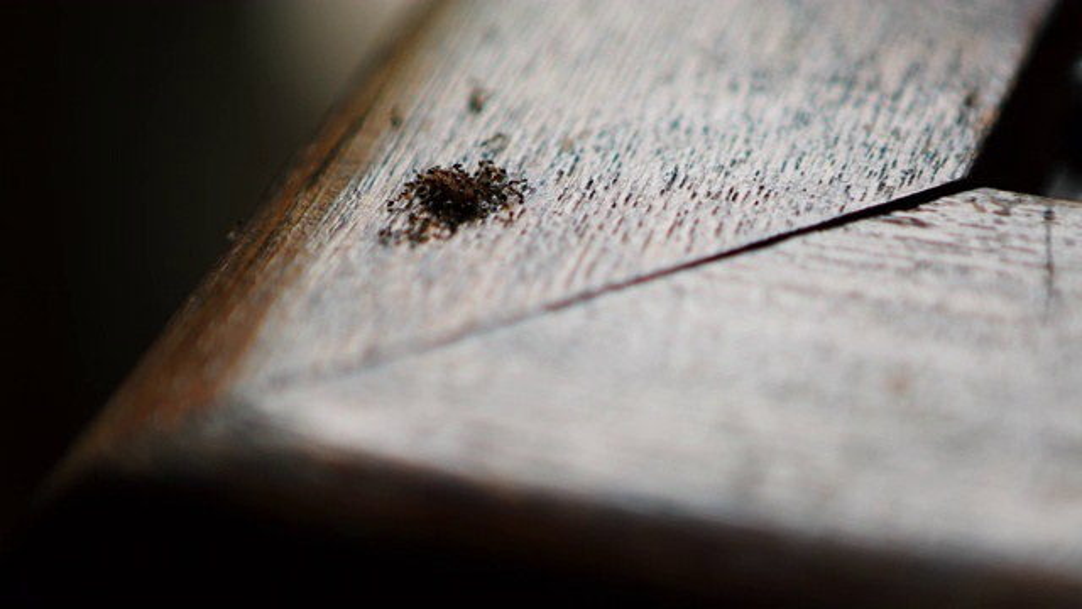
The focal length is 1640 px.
**Question:** So how long's the dark crumb located at 450,202 in inches?
**Answer:** 0.6

**Question:** From where this photo was taken, how far away is the crack in wood located at 612,288 in inches?
**Answer:** 5.7

**Question:** Please report the distance between the lens and the dark crumb located at 450,202. Measure in inches.
**Answer:** 6.3

**Question:** How much is the distance from the dark crumb located at 450,202 to the crack in wood located at 612,288 in inches?
**Answer:** 0.9

